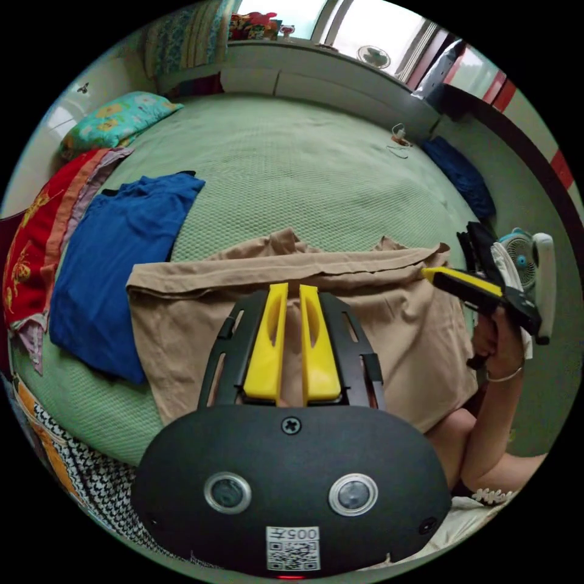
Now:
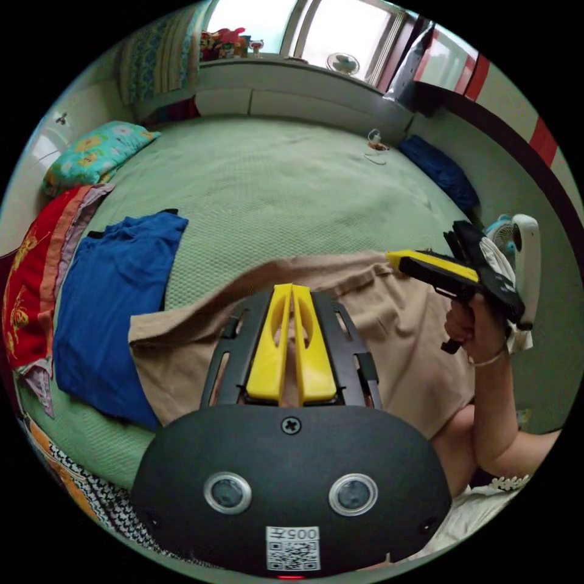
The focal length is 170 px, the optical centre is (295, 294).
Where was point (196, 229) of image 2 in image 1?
[212, 190]
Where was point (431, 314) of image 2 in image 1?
[437, 306]
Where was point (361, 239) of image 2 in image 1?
[374, 222]
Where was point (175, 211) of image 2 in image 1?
[193, 173]
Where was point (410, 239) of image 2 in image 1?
[424, 231]
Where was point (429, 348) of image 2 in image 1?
[430, 338]
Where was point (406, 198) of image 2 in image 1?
[423, 193]
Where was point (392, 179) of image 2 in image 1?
[412, 174]
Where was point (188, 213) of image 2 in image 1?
[205, 176]
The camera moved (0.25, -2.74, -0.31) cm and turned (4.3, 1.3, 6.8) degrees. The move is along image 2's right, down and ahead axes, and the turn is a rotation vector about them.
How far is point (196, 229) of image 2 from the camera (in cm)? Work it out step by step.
In image 1: (212, 190)
Lens distortion: too large to triangulate
Estimated depth: about 24.1 cm
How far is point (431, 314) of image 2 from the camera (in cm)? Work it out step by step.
In image 1: (437, 306)
Lens distortion: too large to triangulate
Estimated depth: about 27.1 cm
